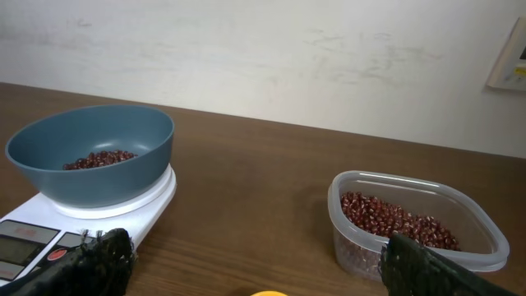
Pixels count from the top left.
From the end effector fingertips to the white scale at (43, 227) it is 11.9 inches.
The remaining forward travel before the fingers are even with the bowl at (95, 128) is 10.9 inches.
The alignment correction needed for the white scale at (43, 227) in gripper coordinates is 9.2 inches left and 4.9 inches down.
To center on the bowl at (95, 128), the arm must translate left.
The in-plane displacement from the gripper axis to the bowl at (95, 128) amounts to 9.2 inches left and 2.4 inches down.
